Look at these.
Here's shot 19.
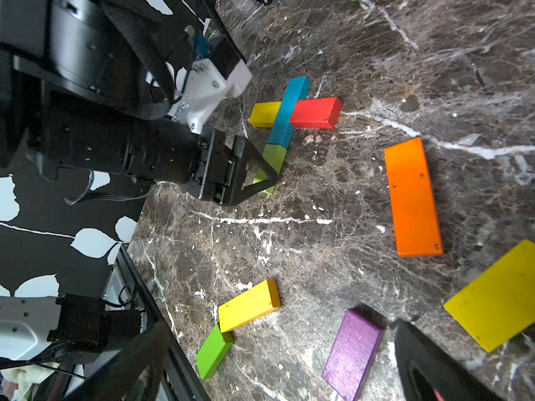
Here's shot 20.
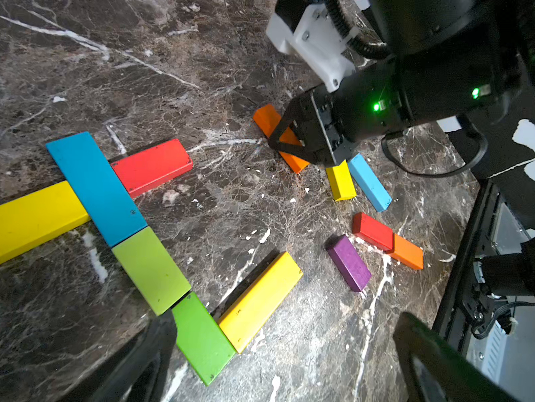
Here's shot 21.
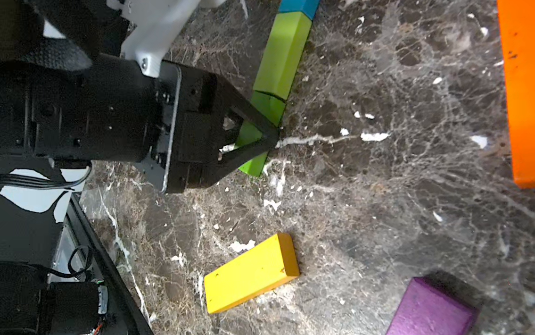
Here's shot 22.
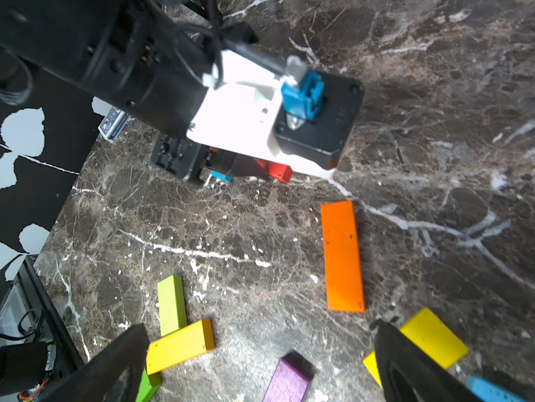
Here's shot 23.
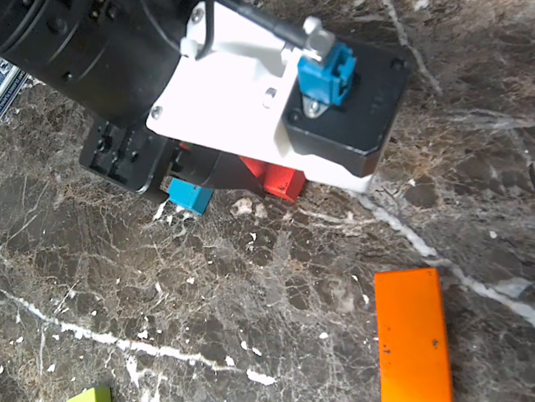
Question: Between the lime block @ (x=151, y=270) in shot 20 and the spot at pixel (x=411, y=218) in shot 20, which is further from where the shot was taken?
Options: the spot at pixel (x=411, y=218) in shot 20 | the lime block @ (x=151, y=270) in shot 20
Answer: the spot at pixel (x=411, y=218) in shot 20

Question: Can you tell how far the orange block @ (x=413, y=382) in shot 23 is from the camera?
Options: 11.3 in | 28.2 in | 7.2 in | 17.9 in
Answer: 7.2 in

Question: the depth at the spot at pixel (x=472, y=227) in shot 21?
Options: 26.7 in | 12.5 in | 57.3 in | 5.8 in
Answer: 5.8 in

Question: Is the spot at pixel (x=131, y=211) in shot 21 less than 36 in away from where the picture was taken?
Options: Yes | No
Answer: Yes

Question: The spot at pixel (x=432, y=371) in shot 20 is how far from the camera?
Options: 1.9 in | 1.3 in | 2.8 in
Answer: 2.8 in

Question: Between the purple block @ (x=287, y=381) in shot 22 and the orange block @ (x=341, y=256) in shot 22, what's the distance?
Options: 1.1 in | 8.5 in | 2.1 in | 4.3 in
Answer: 4.3 in

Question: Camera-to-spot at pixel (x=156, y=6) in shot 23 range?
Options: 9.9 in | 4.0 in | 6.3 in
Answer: 6.3 in

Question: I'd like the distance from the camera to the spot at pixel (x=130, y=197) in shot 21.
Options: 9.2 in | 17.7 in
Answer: 17.7 in

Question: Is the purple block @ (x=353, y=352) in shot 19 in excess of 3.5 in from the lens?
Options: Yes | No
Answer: Yes

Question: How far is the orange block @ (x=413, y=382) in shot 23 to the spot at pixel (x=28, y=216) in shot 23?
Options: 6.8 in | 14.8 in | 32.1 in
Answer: 14.8 in

